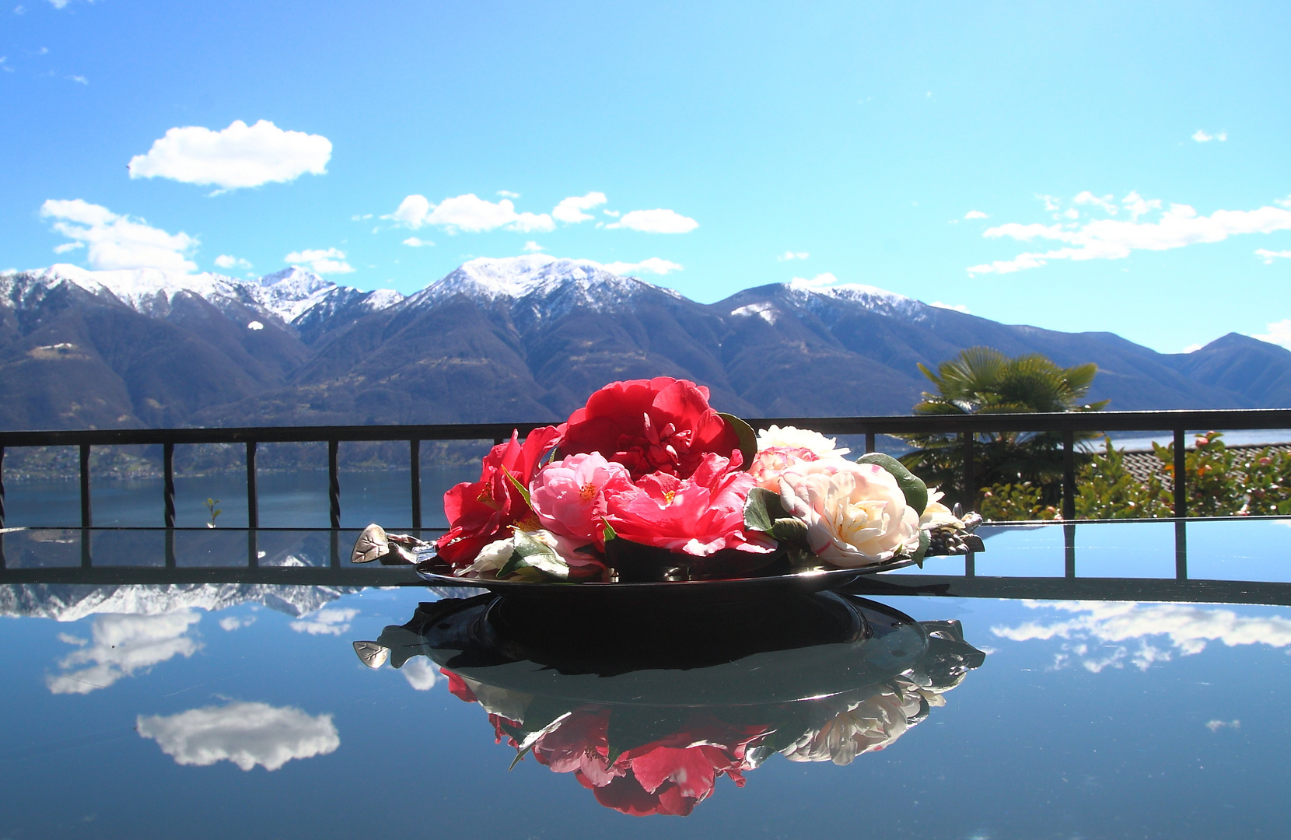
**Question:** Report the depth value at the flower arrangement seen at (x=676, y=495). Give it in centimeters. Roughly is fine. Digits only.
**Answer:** 59

